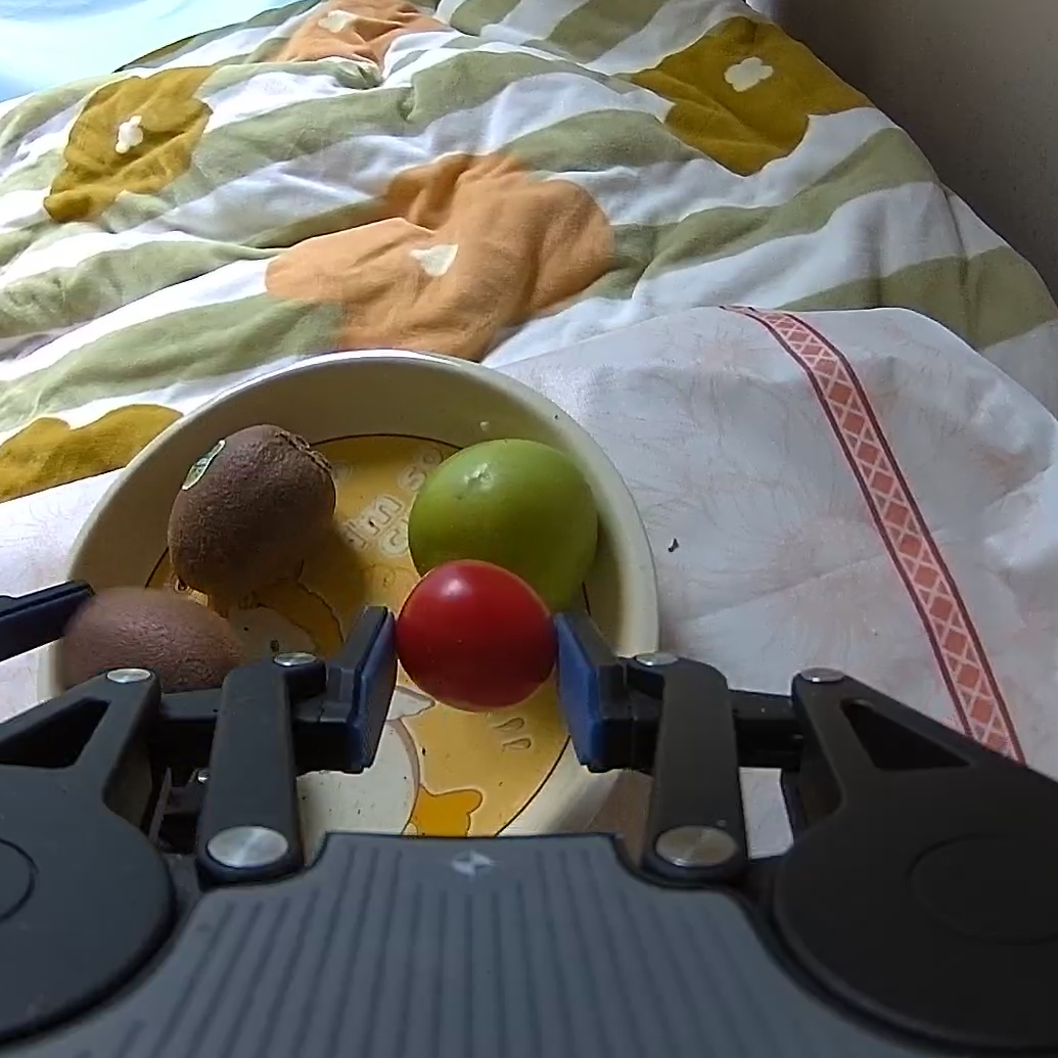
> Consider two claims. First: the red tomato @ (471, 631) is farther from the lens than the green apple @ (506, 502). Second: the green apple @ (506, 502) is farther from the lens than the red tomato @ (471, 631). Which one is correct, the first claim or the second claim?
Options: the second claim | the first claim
the second claim
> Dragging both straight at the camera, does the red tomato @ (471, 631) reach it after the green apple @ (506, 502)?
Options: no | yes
no
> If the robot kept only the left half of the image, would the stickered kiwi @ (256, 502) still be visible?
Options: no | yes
yes
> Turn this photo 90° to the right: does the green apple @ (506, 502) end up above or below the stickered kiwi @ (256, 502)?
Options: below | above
below
